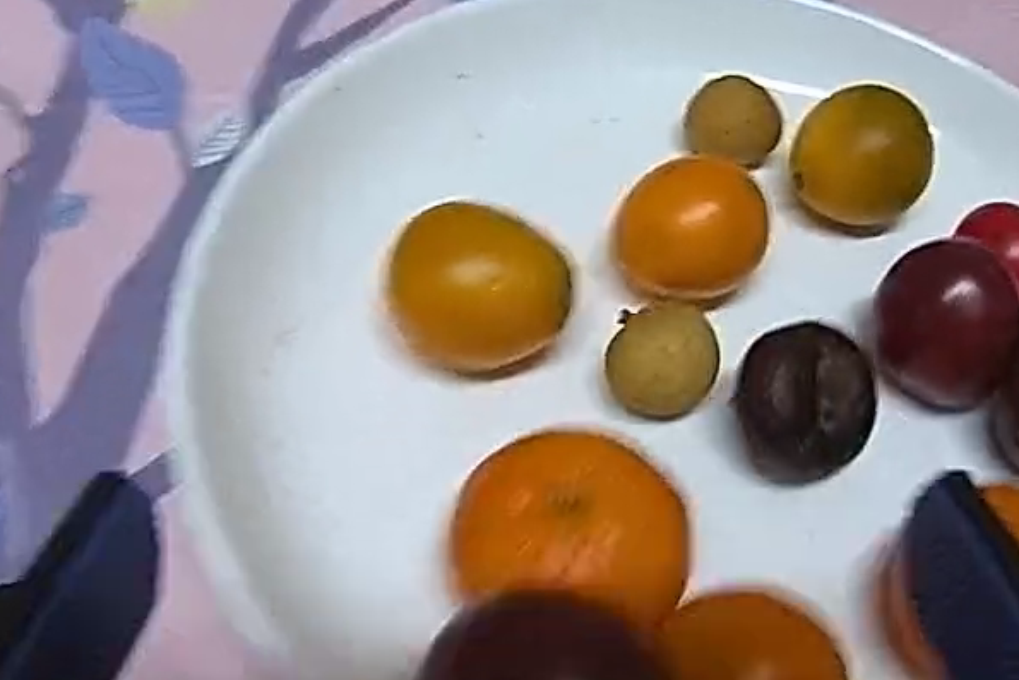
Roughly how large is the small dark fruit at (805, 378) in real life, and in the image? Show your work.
True size ≈ 3.3 cm
Edge pixels: (805, 322), (805, 480)
Apparent size = 480 - 322 = 158 px
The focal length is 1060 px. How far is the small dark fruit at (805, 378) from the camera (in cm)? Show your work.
Depth = focal length * true size / apparent size = 1060 * 3.3 / 158 = 22.1 cm
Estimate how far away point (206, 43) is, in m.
0.307
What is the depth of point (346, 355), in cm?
23.0
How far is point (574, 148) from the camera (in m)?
0.281
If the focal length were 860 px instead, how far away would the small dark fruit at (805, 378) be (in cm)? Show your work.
Depth = focal length * true size / apparent size = 860 * 3.3 / 158 = 18.0 cm
